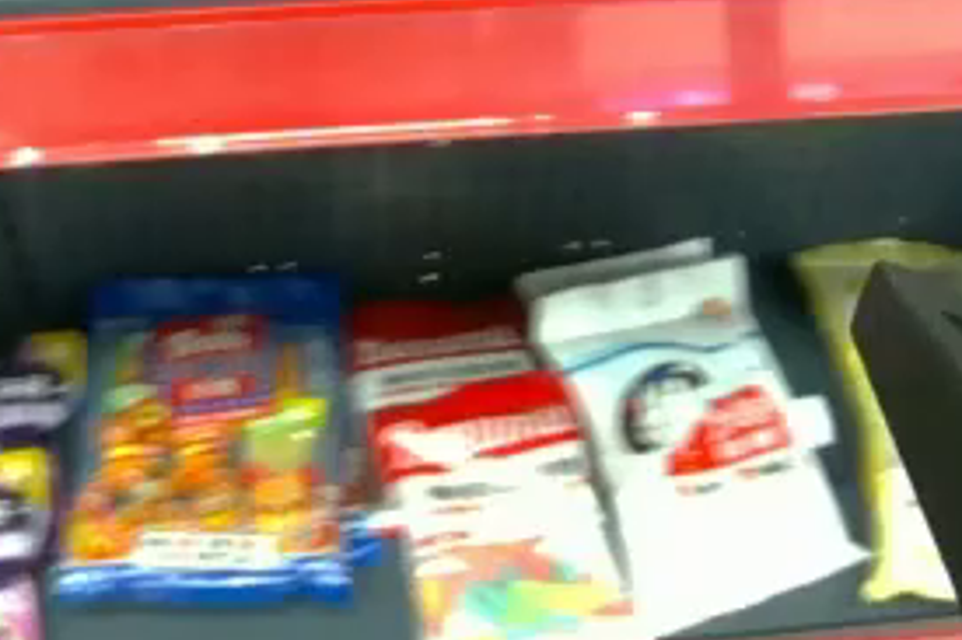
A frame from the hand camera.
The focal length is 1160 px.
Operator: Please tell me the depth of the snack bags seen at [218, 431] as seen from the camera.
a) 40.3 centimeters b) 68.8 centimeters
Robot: b) 68.8 centimeters
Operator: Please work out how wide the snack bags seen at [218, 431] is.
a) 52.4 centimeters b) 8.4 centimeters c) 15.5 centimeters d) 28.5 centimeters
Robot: c) 15.5 centimeters
